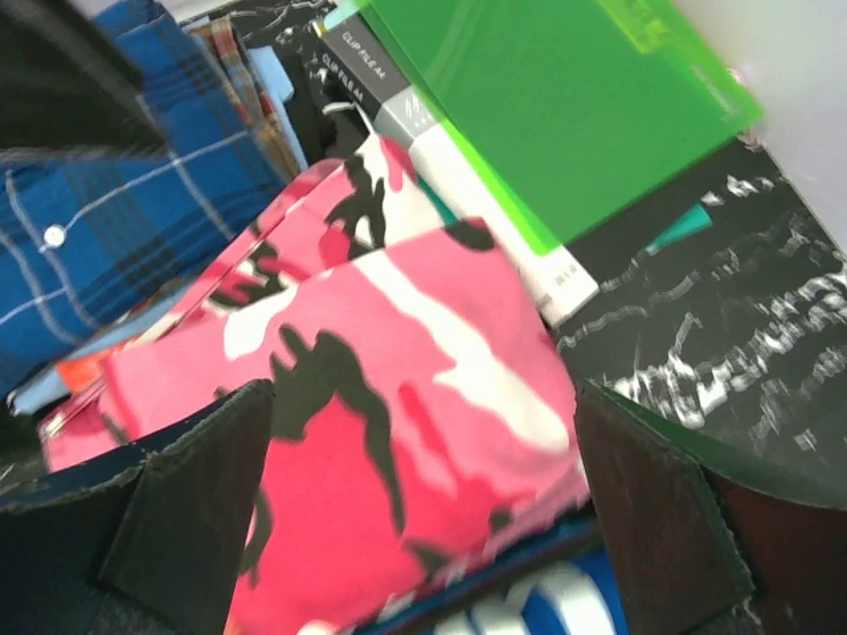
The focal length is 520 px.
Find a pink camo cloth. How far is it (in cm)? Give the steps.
Pixel: (421, 453)
Endpoints: (205, 278), (474, 567)
Size in pixels = sqrt((474 - 205)^2 + (567 - 278)^2) = 395 px
Actual size ≈ 25.3 cm
Distance = focal length * actual size / size in pixels = 520 * 25.3 / 395 = 33.3 cm
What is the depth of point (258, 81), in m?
0.43
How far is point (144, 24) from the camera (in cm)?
38.9
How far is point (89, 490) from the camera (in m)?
0.07
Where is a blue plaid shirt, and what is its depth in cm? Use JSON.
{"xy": [98, 230], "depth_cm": 33.8}
